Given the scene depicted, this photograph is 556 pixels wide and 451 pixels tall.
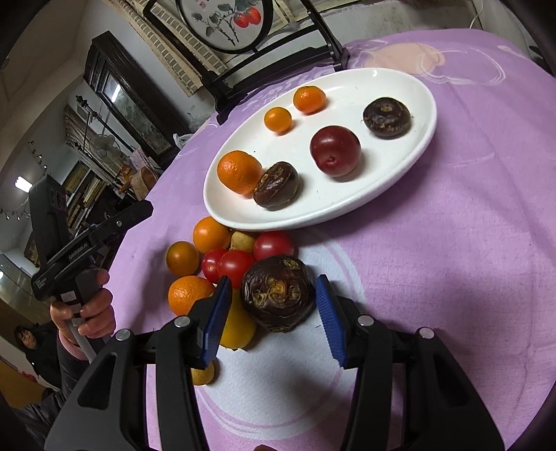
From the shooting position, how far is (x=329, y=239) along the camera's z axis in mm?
143

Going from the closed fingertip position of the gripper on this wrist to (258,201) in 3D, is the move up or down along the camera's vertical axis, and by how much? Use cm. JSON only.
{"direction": "up", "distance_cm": 5.7}

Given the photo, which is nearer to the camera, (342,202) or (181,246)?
(342,202)

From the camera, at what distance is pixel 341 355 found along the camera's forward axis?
67mm

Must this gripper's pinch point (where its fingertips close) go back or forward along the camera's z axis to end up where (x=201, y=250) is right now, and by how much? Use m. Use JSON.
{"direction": "forward", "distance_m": 0.063}

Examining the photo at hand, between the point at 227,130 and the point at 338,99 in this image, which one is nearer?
the point at 338,99

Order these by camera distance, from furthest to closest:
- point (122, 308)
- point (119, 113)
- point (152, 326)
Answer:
point (119, 113), point (122, 308), point (152, 326)

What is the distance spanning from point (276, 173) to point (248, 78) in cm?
44.8

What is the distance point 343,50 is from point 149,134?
1680 mm

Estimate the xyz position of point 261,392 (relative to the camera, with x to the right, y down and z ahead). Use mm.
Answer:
(-9, 106, 106)

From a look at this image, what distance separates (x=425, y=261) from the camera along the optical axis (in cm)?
9.8

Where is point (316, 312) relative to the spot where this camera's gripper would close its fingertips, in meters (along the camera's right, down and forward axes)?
(0.024, 0.016, -0.007)

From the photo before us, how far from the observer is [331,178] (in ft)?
0.546

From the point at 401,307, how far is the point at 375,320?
0.103 feet

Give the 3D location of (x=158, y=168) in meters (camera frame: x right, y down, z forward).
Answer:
(-1.130, -0.563, 1.790)

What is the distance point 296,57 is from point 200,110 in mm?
1262

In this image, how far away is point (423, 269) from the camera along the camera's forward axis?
3.78 inches

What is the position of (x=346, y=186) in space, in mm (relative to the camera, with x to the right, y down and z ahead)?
(53, -30, 152)

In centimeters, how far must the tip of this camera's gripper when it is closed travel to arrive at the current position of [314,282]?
2.4

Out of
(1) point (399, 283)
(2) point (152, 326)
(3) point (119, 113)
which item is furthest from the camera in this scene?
(3) point (119, 113)

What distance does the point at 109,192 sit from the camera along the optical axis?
3272mm

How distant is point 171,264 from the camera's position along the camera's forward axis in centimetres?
19.8

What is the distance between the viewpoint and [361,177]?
14.8 centimetres

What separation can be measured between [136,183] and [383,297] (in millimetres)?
2209

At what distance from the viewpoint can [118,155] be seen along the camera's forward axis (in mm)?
1856

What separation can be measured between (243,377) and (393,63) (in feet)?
1.410

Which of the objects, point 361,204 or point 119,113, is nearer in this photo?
point 361,204
